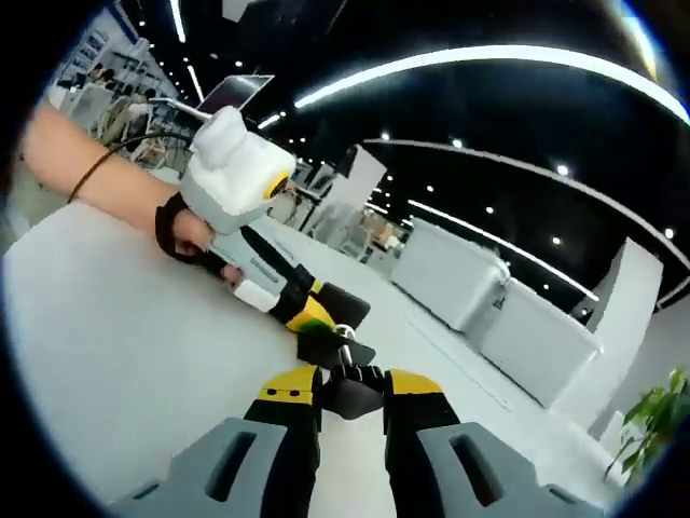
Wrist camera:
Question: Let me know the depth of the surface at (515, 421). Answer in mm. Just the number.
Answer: 228

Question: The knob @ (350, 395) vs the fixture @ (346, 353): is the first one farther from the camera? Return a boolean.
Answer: false

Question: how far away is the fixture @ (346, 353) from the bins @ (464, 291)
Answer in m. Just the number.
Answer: 0.652

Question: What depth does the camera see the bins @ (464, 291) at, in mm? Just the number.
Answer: 682

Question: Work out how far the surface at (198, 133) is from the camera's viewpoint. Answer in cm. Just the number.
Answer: 10.2

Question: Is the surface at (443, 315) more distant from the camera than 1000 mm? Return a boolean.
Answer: false

